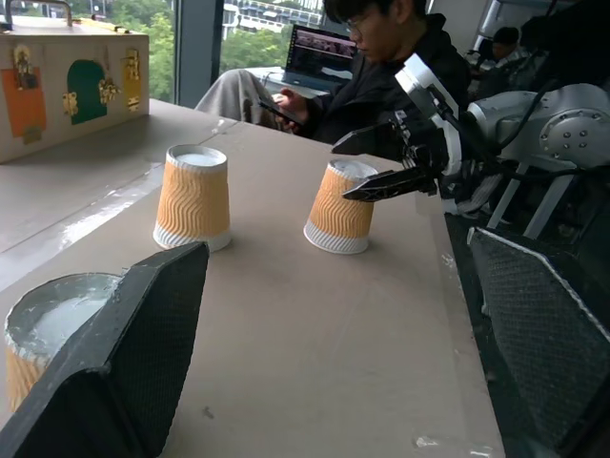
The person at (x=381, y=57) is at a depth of 940 millimetres.
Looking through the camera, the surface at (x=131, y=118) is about 623 millimetres away.
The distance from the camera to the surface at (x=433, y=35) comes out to 901 millimetres.
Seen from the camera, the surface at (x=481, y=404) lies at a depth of 265 millimetres.
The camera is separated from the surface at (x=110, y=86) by 547 millimetres.
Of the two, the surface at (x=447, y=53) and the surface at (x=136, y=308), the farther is the surface at (x=447, y=53).
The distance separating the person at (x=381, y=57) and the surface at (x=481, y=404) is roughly 880 millimetres.
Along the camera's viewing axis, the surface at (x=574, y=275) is 68 millimetres out.
